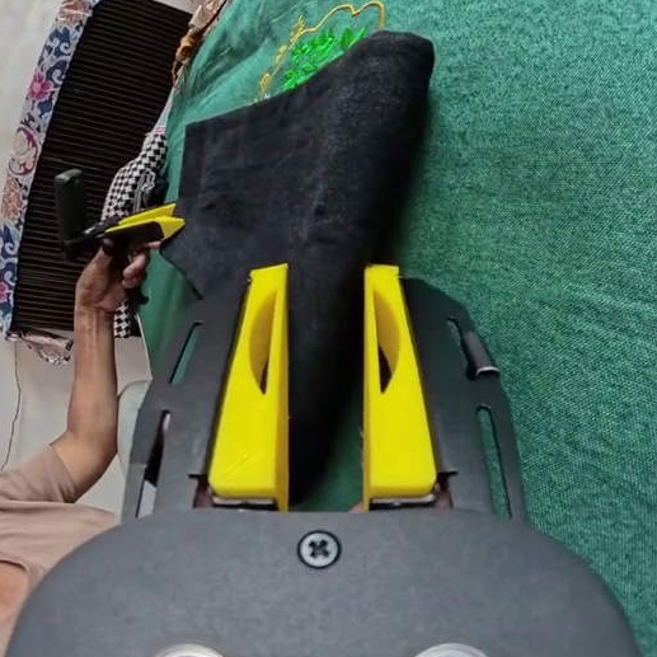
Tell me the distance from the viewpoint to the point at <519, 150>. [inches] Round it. 4 in
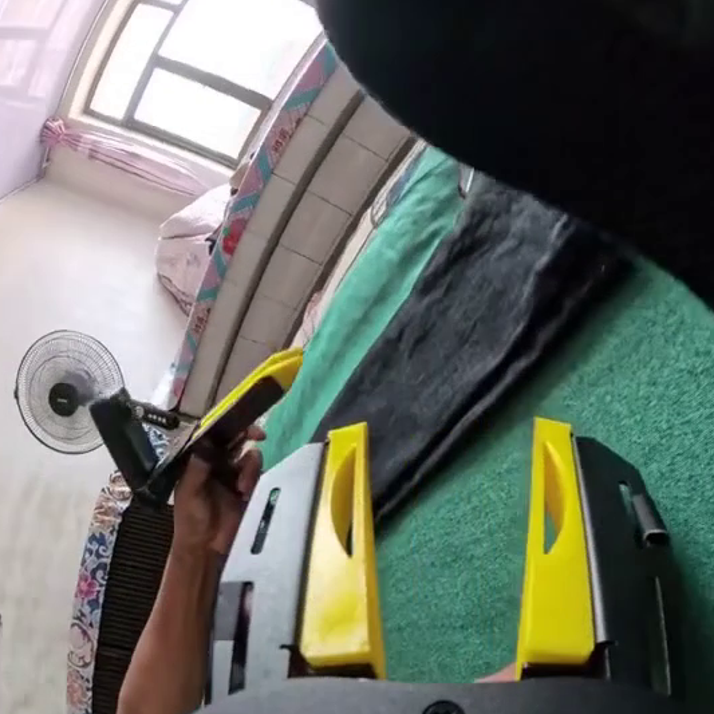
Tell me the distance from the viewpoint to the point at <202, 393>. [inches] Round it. 73 in
